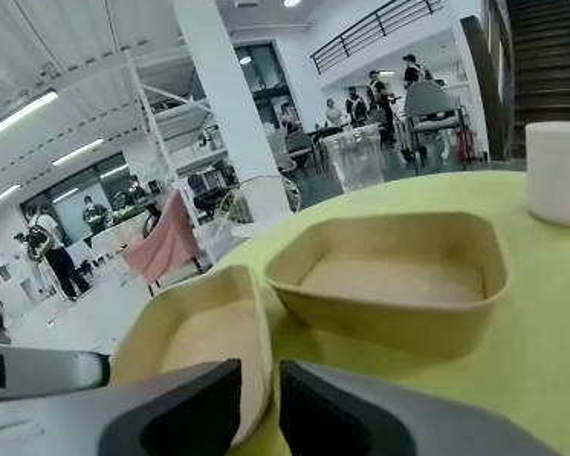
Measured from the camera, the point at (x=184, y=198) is 64.8 inches away.
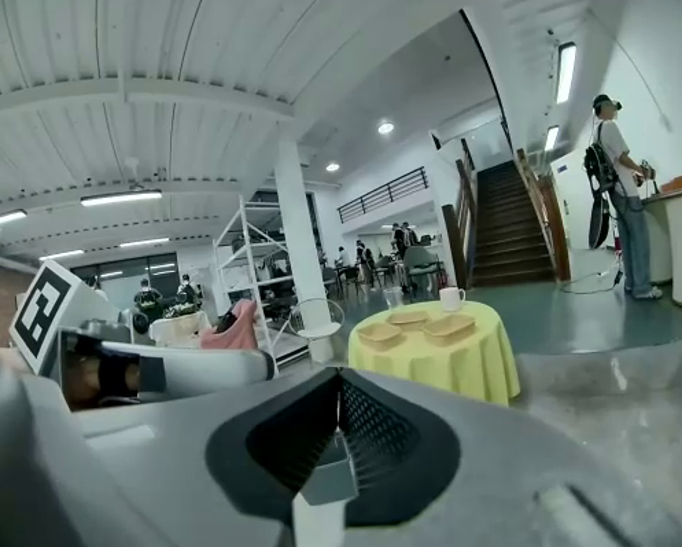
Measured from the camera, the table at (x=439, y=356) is 20.9 inches away.
